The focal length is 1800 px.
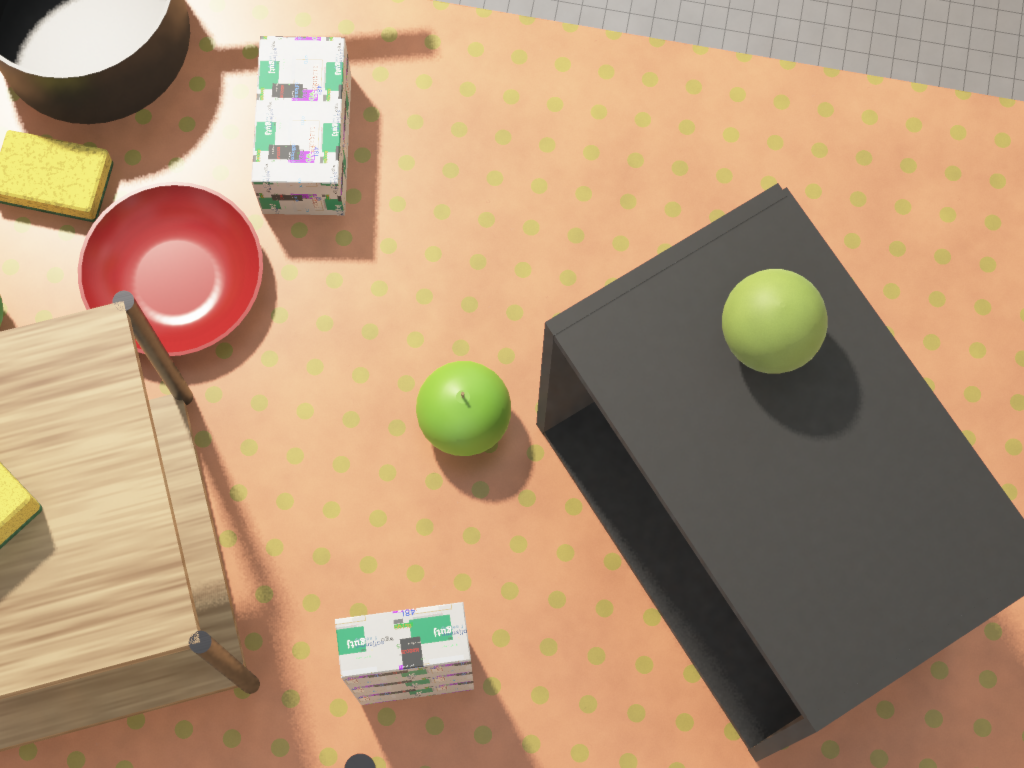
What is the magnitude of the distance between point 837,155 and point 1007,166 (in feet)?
0.47

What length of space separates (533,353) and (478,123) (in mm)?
207

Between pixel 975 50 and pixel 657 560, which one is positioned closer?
pixel 657 560

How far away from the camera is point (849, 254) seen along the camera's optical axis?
1479mm

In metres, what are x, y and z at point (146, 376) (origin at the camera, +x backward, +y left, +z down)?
(-1.446, 0.294, -0.006)

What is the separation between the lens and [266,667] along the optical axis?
4.539ft

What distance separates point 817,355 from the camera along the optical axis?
117.4cm

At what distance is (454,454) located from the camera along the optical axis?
1.40 m

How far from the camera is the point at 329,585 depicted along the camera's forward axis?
4.597 ft

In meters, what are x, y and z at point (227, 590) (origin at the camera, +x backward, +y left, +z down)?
(-1.389, 0.220, 0.160)

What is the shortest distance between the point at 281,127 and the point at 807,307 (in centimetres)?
50.7

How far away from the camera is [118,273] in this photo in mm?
1463

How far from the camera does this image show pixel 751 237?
1.20 m

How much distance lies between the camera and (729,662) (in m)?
1.38

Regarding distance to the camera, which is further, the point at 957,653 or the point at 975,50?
the point at 975,50

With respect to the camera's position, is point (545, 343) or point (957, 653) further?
point (957, 653)

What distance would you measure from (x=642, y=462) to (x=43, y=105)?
63.9cm
